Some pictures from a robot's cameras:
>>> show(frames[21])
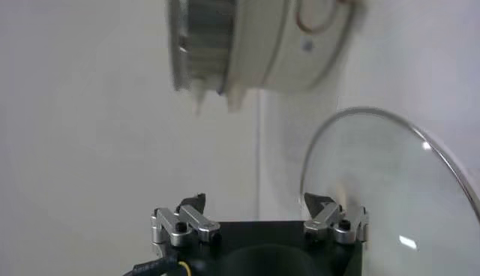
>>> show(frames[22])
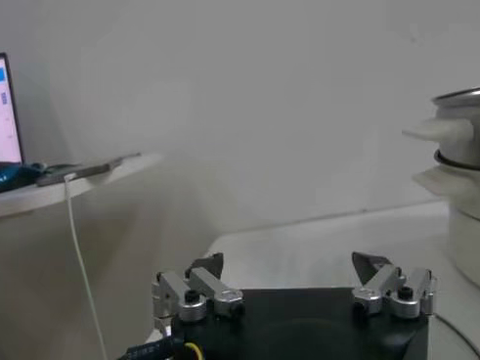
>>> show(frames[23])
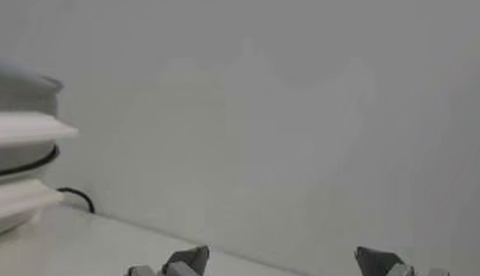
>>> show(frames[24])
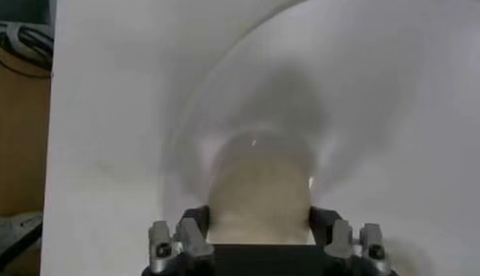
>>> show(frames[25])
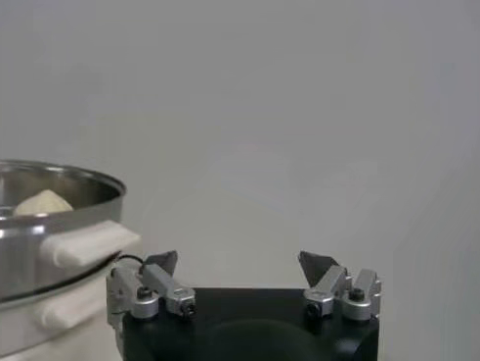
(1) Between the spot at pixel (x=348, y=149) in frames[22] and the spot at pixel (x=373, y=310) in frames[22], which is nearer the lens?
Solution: The spot at pixel (x=373, y=310) in frames[22], by the look of it.
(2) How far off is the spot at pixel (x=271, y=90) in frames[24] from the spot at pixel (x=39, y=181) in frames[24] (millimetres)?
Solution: They're about 1038 mm apart.
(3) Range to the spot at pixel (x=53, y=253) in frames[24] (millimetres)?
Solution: Somewhere near 263 mm.
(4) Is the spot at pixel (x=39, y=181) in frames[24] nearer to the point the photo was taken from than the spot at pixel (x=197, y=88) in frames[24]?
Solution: Nope.
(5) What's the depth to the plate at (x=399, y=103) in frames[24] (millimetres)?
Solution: The depth is 242 mm.
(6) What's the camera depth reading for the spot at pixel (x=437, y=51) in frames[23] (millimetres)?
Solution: Close to 475 mm.
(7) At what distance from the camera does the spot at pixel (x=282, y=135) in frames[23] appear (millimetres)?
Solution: It's about 549 mm away.
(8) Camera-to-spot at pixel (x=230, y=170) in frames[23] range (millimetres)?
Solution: Approximately 579 mm.
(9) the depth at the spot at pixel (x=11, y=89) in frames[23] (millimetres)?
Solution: It's about 326 mm away.
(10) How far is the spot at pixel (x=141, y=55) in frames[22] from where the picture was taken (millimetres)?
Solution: It's about 706 mm away.
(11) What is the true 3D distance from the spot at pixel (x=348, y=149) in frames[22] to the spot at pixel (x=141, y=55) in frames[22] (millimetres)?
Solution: Looks like 478 mm.
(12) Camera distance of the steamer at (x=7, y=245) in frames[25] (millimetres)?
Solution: 247 mm.
